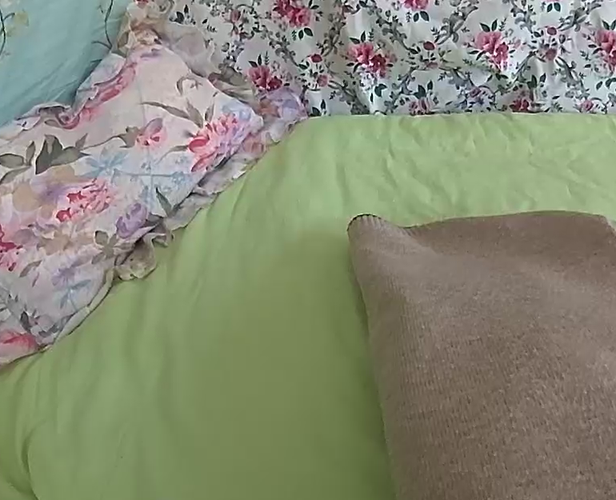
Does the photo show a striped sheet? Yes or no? no
Does this frame include the green sheet? Yes or no? yes
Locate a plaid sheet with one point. I'd need a view that shows the plaid sheet, and this one doesn't.
Does pixel 135,231 appear closer to the camera than the grey-brown knit garment seen at 572,424 in this picture? Yes or no? no
